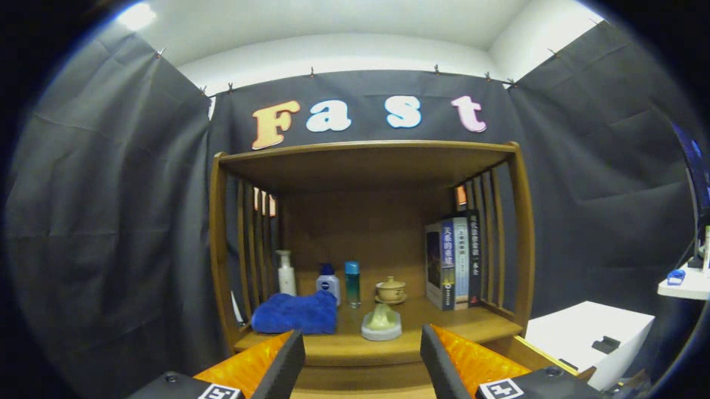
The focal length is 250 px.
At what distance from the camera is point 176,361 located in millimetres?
659

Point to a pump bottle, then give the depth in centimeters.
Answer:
(286, 272), 64.4 centimeters

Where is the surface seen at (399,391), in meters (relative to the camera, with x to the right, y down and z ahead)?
(0.085, 0.417, 0.331)

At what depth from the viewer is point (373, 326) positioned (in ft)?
1.317

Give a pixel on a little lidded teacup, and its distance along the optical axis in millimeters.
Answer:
(391,290), 624 millimeters

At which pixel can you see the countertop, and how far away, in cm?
[357, 345], 37.3 cm

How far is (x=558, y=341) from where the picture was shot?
408 millimetres

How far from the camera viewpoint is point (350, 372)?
40.1 cm

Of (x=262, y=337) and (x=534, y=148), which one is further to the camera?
(x=534, y=148)

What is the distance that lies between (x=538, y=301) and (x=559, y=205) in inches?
26.64

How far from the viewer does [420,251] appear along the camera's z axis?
734 mm

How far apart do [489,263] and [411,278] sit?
280 millimetres

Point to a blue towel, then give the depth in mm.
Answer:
[295, 313], 430 mm

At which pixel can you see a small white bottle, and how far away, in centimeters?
(328, 282), 64.2 centimeters

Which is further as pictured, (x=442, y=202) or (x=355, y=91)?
(x=355, y=91)

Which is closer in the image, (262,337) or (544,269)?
(262,337)

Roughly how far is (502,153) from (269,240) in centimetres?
61.5

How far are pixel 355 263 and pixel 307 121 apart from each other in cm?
113.0

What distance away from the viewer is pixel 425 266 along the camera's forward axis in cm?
71.4

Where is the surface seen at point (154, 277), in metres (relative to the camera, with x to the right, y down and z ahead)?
(-0.878, 0.339, 0.760)

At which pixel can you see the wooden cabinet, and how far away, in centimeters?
(523, 239), 38.2 centimeters

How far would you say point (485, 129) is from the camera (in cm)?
138.0

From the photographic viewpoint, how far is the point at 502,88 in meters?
1.486
